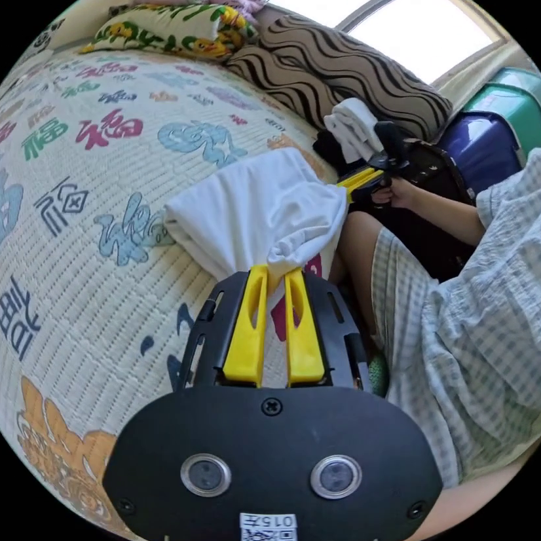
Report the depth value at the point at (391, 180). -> 26.2 cm
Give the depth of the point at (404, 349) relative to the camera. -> 22.7 cm
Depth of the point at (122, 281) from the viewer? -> 11.2 cm
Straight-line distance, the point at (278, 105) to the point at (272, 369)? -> 78.8 cm
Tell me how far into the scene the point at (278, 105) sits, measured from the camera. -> 51.1 cm
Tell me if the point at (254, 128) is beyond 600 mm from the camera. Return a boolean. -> false
